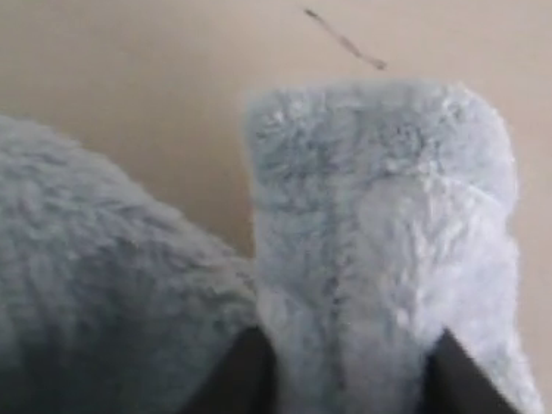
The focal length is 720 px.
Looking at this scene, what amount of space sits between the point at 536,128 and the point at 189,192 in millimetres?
79

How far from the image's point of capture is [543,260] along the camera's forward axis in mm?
167

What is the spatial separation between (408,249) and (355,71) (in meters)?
0.068

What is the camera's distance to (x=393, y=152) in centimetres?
10.3

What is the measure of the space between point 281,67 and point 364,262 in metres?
0.069

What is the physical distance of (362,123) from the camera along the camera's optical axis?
4.10 inches

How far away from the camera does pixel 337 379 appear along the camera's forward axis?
0.316 ft

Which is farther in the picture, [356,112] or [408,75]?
[408,75]

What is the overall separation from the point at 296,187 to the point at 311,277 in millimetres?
13

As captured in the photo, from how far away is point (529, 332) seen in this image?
17.0 cm

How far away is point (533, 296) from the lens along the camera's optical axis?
6.63 inches

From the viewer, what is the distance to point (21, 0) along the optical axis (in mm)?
149

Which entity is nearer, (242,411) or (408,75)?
(242,411)

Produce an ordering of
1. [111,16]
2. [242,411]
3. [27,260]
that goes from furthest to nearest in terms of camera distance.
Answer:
[111,16], [27,260], [242,411]

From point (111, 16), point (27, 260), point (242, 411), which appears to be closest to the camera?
point (242, 411)

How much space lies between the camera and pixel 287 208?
10.3 centimetres

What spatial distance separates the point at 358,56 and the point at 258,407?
86 millimetres

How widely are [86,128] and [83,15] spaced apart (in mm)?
23

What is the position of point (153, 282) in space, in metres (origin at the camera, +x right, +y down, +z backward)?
(-0.021, 0.013, -0.129)

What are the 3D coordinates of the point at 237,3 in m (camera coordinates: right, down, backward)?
(-0.008, -0.042, -0.152)

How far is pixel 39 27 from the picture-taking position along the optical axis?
0.494 ft

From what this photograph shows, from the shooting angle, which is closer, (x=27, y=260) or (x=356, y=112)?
(x=356, y=112)

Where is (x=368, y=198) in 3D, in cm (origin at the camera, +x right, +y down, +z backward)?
(1.3, -0.1, -10.1)
